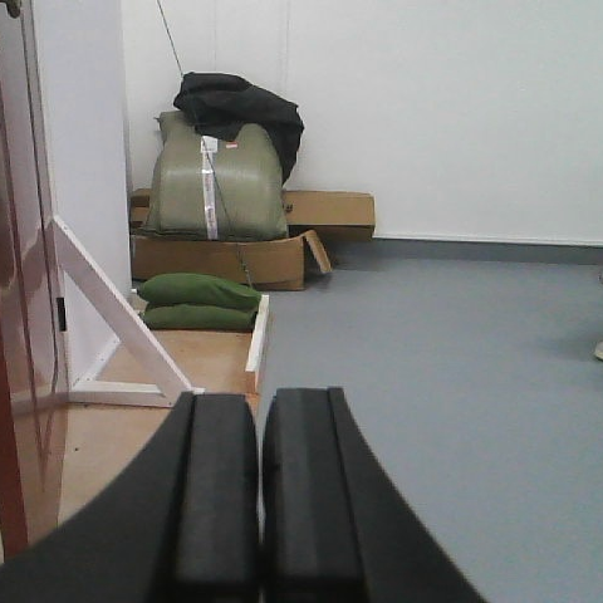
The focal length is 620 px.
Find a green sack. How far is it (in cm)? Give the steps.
Pixel: (177, 288)
Endpoints: (141, 287), (260, 294)
Apparent size = sqrt((260 - 141)**2 + (294 - 287)**2) = 119 px
Real size ~ 45.5 cm
Distance from the camera = focal length * real size / apparent size = 620 * 45.5 / 119 = 237.1 cm
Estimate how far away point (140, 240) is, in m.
2.78
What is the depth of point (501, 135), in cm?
306.6
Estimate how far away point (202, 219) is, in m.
2.68
